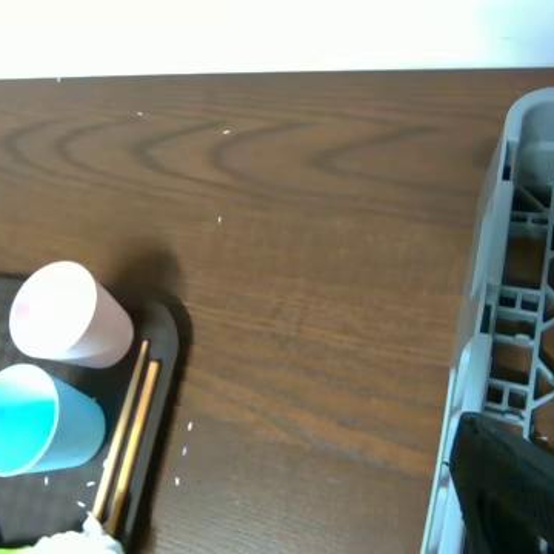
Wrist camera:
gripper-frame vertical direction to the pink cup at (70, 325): down
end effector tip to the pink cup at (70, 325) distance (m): 0.310
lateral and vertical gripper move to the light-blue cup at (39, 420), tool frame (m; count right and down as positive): -0.149, 0.203
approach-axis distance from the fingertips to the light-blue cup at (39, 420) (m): 0.244
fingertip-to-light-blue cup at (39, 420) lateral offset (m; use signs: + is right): -0.149
